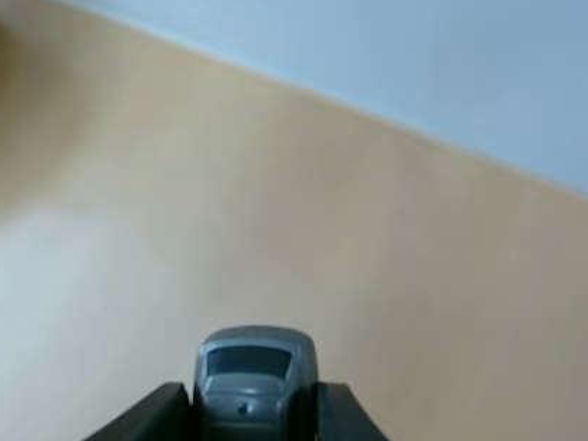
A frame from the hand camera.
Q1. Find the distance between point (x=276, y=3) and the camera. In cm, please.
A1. 23.9cm

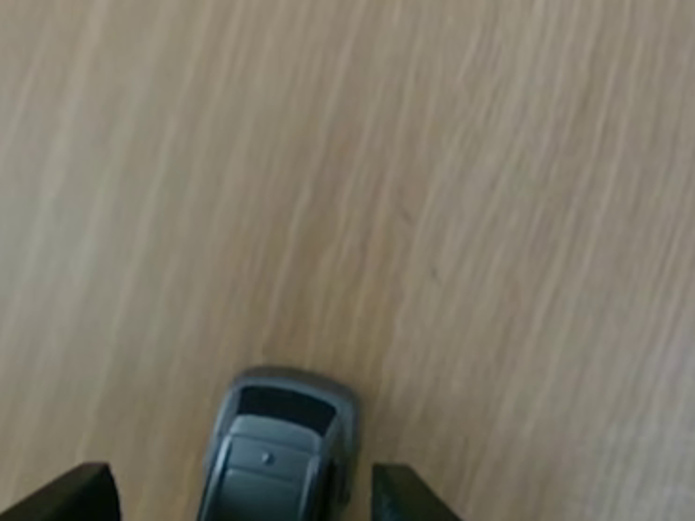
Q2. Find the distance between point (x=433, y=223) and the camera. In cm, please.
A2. 14.5cm

